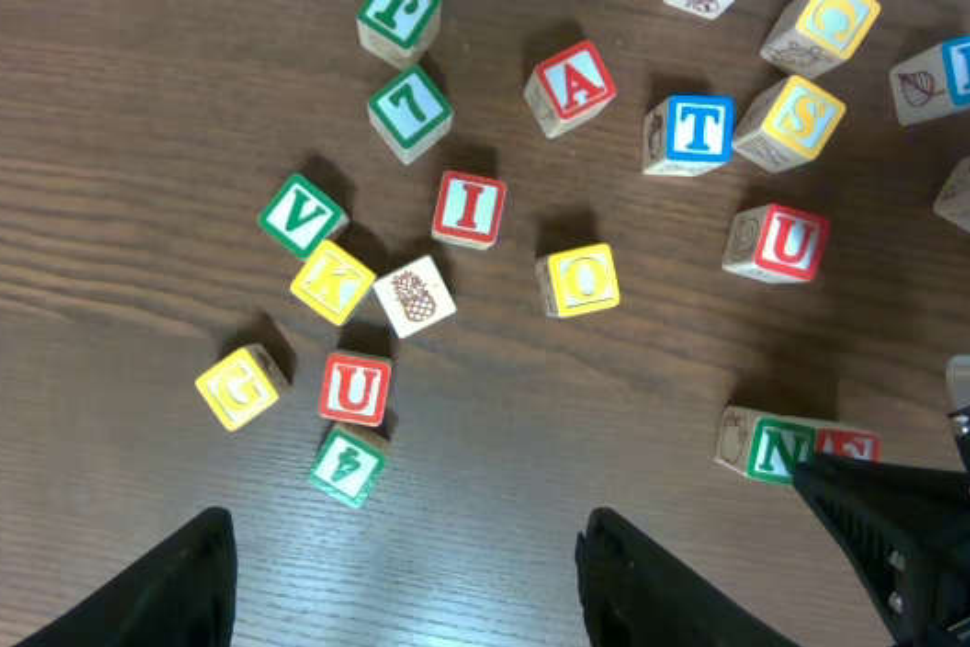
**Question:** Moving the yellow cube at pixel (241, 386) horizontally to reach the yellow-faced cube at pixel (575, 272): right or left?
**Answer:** right

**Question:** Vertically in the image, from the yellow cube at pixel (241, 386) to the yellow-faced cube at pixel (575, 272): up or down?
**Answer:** up

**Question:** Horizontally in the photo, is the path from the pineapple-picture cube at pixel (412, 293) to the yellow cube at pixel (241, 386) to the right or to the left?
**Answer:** left

